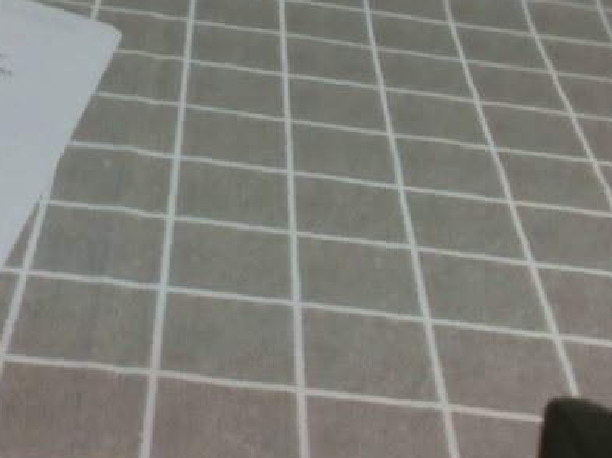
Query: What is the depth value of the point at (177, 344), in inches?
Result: 12.3 inches, roughly.
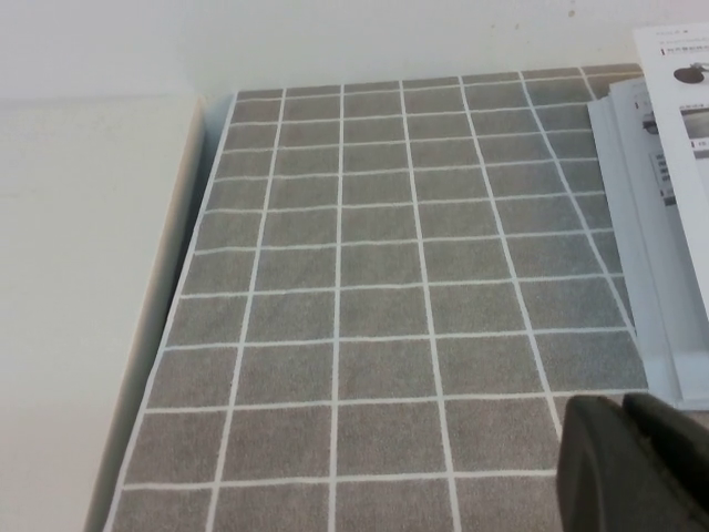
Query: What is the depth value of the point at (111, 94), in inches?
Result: 24.1 inches, roughly.
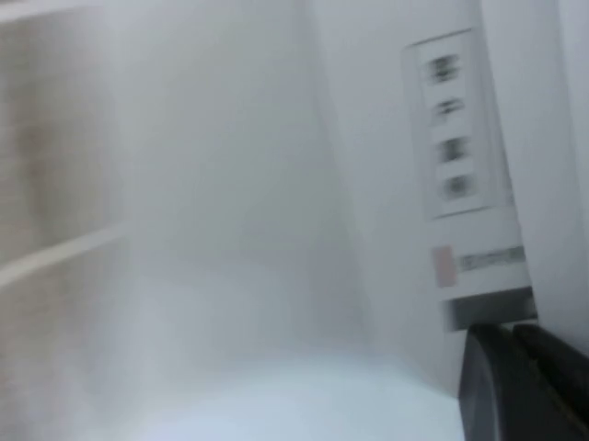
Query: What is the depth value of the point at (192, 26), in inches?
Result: 5.0 inches, roughly.
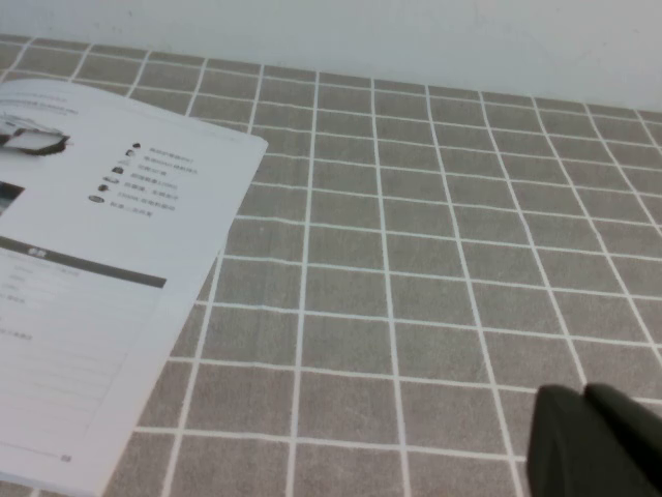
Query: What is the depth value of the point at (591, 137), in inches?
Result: 21.4 inches, roughly.
